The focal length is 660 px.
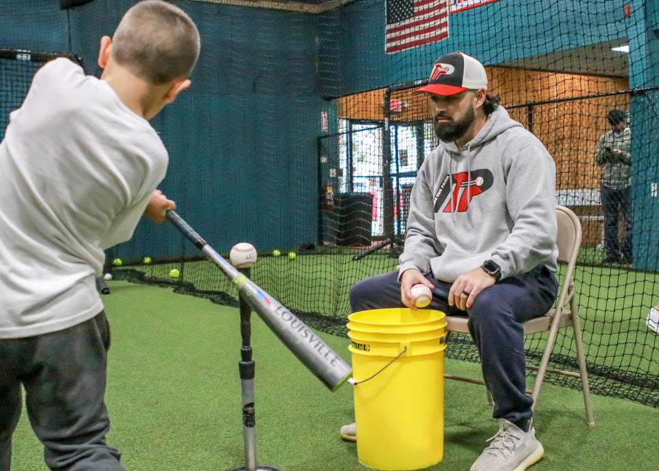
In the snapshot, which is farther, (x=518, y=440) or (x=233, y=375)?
(x=233, y=375)

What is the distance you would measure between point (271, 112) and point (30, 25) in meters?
3.21

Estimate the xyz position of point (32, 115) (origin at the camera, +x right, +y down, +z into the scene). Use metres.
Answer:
(-0.56, -0.22, 1.24)

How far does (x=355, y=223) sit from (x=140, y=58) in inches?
309

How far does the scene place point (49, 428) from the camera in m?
1.31

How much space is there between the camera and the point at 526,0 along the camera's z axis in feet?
23.5

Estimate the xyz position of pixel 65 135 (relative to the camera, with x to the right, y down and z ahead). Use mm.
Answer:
(-491, -186, 1229)

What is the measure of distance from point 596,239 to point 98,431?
7455mm

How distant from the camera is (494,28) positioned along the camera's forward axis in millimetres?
7430

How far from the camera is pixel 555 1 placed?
723 cm

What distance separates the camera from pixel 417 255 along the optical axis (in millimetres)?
2484

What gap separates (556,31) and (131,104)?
7173mm

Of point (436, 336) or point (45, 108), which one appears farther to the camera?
point (436, 336)

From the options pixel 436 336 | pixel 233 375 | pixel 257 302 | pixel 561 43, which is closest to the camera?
pixel 257 302

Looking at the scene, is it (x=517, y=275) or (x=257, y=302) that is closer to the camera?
(x=257, y=302)

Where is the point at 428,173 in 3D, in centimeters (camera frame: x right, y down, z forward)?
(39, -24, 259)

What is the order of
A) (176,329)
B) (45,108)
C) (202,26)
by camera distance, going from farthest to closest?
(202,26) > (176,329) > (45,108)

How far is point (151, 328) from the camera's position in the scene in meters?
4.37

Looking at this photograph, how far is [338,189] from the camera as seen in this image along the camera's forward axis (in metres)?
9.47

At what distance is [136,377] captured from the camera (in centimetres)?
320

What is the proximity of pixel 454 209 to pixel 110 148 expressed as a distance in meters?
1.46

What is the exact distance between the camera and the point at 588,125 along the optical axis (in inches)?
316

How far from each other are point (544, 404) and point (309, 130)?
7.39m
